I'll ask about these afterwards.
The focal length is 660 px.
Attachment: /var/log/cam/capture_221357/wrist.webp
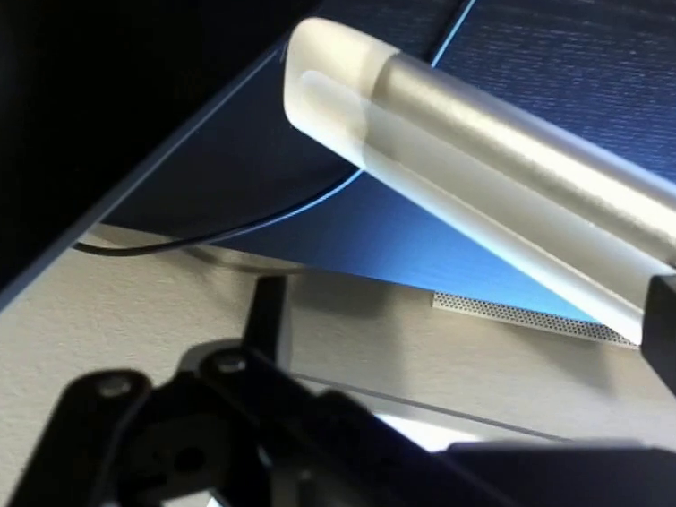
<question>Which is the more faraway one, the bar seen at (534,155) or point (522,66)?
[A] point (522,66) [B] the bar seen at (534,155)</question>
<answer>[A] point (522,66)</answer>
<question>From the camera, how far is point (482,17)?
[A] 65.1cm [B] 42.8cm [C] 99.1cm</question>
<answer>[B] 42.8cm</answer>
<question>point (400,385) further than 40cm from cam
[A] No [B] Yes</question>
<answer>[B] Yes</answer>
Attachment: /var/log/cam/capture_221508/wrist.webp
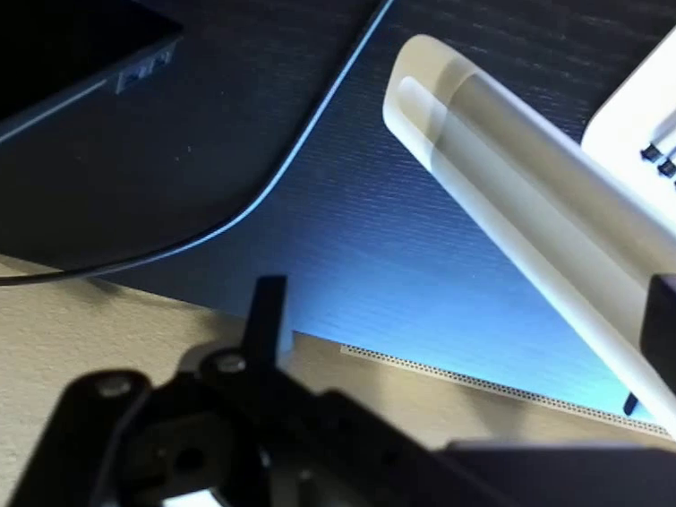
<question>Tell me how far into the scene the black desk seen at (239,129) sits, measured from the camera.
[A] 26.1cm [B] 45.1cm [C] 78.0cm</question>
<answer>[B] 45.1cm</answer>
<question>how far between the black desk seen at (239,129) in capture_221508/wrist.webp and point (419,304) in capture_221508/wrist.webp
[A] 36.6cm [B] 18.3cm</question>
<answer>[B] 18.3cm</answer>
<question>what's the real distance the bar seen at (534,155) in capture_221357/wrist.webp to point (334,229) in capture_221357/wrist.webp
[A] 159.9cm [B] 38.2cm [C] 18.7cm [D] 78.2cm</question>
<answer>[B] 38.2cm</answer>
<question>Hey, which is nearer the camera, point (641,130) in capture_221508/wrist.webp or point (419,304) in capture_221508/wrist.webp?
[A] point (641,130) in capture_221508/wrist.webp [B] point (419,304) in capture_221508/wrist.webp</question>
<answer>[A] point (641,130) in capture_221508/wrist.webp</answer>
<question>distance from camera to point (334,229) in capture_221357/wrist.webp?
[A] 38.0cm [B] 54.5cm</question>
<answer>[B] 54.5cm</answer>
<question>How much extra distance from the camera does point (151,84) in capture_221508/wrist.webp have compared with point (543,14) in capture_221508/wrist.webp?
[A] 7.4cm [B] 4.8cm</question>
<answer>[A] 7.4cm</answer>
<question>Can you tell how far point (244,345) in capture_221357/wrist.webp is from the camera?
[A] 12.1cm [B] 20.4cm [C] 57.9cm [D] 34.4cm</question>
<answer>[A] 12.1cm</answer>
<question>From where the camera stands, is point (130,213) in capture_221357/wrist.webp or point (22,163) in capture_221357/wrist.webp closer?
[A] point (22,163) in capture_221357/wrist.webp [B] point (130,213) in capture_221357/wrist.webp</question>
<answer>[A] point (22,163) in capture_221357/wrist.webp</answer>
